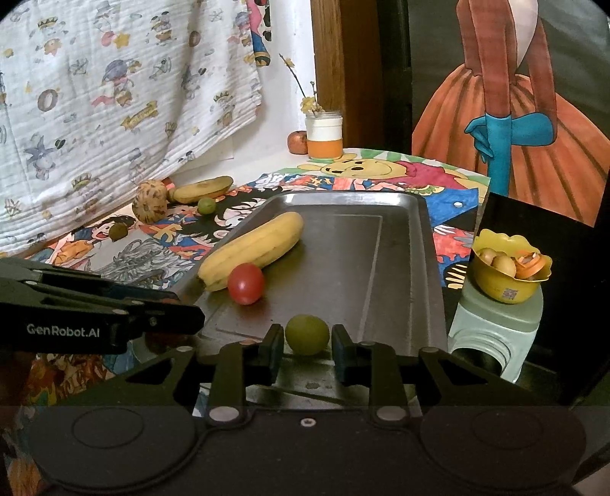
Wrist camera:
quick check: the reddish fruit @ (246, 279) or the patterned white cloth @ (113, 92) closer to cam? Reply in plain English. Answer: The reddish fruit is closer to the camera.
